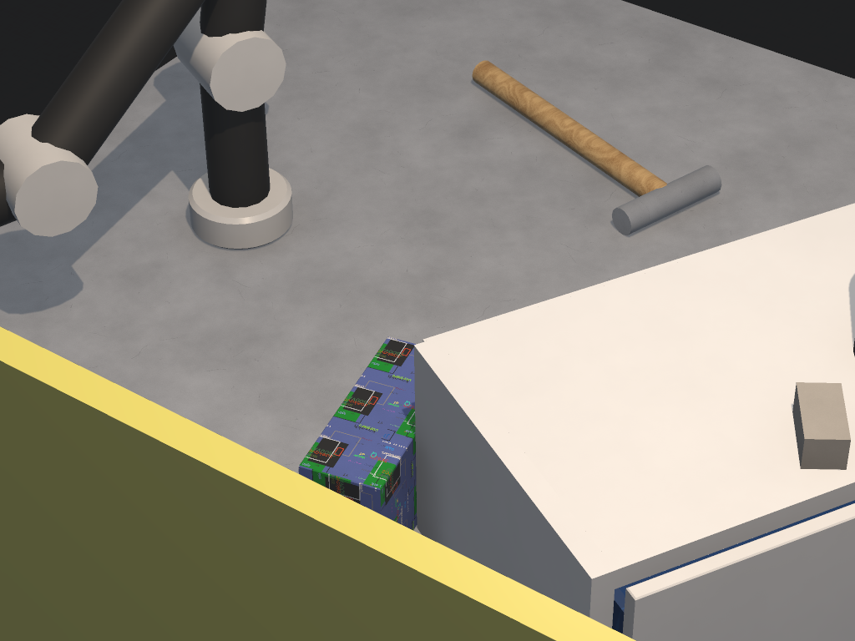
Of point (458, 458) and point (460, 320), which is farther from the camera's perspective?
point (460, 320)

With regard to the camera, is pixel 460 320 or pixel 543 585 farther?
pixel 460 320

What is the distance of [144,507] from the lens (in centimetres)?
108.6

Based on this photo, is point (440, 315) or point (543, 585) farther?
point (440, 315)

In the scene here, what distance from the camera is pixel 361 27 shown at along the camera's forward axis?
2.228 metres

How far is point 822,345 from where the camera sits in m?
1.535

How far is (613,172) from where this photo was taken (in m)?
1.994

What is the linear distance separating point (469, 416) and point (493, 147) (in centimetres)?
62.3

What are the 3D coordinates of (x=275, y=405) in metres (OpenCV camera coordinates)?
(-0.125, 0.070, 1.766)

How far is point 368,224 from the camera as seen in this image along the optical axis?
196.0cm

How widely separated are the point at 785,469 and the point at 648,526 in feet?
0.359

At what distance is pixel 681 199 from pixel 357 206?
29.7 cm

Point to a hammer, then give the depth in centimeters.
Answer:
(603, 155), 200.3 centimeters

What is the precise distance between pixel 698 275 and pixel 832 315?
0.105m

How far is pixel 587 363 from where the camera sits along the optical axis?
1.521m

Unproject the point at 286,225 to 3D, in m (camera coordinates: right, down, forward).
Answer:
(-0.127, -0.086, 1.944)

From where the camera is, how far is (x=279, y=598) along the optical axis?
1.057 metres

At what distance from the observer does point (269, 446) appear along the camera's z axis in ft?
5.666
